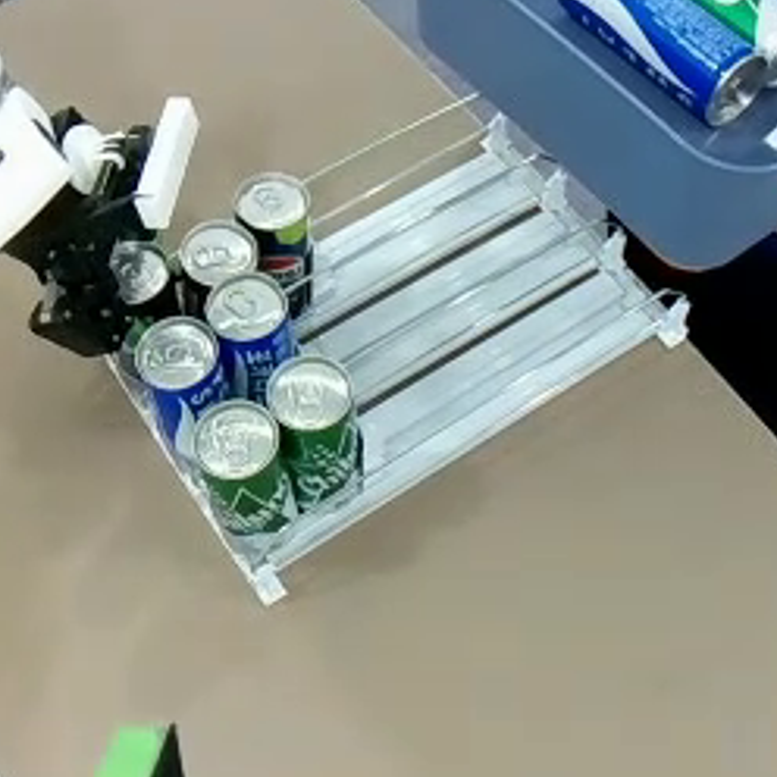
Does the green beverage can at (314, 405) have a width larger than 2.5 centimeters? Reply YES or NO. YES.
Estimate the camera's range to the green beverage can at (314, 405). ~26.0 inches.
